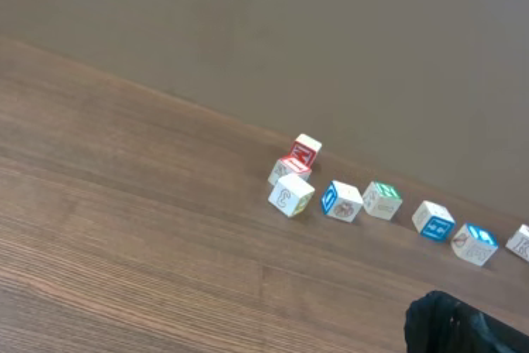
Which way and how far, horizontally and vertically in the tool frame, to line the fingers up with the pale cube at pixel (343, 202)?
right by 15.1 cm, then down by 18.5 cm
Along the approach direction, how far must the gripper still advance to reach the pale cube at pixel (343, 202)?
around 33.8 cm
